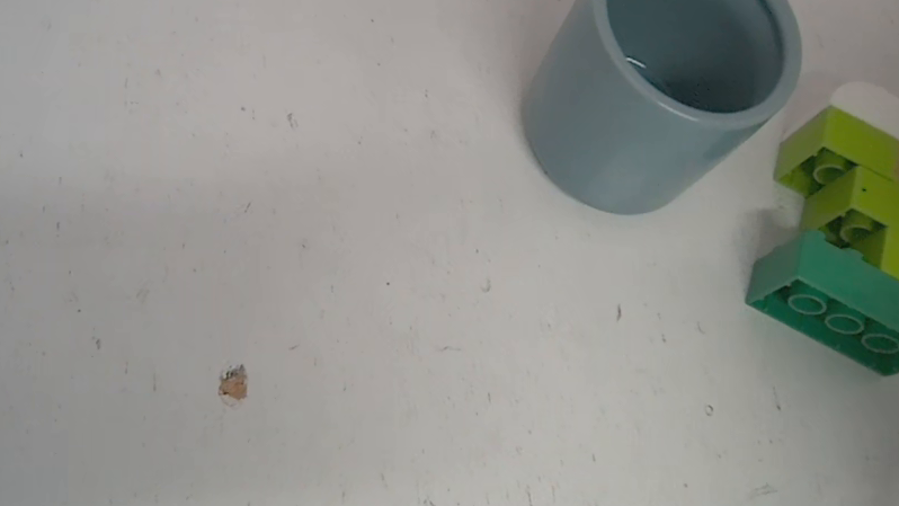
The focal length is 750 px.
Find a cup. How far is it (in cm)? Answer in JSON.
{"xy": [677, 38], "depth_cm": 29.4}
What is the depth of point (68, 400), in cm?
24.2
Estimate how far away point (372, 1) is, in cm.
32.1
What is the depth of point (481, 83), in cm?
31.6
